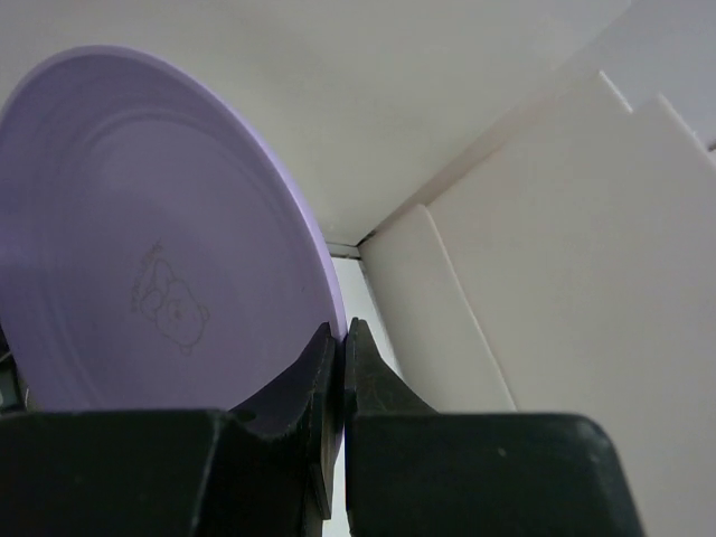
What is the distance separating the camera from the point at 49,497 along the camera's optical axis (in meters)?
0.030

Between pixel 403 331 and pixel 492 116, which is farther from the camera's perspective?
pixel 403 331

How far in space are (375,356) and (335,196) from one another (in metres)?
0.609

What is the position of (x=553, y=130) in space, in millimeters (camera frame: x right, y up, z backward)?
(283, 207, -643)

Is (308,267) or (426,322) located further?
(426,322)

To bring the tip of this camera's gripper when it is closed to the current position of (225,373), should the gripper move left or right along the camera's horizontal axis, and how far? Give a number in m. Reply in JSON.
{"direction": "left", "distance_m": 0.051}

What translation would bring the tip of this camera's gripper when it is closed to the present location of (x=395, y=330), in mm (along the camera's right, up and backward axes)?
(69, -87, -649)

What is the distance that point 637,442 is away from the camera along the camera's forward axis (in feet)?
1.838

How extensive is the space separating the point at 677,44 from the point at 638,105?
0.096 metres

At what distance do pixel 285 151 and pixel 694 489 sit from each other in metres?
0.641

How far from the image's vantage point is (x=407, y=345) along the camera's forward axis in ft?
2.604

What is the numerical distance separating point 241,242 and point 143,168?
5.1 cm

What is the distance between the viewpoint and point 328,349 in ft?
0.368

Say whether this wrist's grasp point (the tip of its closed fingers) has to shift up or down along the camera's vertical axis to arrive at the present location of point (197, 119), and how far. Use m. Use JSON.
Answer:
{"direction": "up", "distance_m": 0.072}

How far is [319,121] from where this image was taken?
1.742 feet

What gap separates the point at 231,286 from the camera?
0.567 feet

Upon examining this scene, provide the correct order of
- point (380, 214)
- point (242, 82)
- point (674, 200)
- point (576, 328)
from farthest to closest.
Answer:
point (380, 214) → point (576, 328) → point (674, 200) → point (242, 82)

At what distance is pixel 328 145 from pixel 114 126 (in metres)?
0.429

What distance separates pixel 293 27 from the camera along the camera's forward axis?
40.4 centimetres

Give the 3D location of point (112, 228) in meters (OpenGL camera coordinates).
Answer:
(-0.108, 0.019, -0.191)

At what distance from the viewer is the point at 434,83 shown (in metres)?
0.544

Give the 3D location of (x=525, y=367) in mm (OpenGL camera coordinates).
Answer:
(247, -143, -658)

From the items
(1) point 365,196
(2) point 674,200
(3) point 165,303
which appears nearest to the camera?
(3) point 165,303

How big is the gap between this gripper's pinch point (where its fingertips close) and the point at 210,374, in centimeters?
7.4

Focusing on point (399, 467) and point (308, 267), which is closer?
point (399, 467)

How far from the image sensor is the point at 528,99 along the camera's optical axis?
2.136ft

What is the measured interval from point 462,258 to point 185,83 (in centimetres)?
63.9
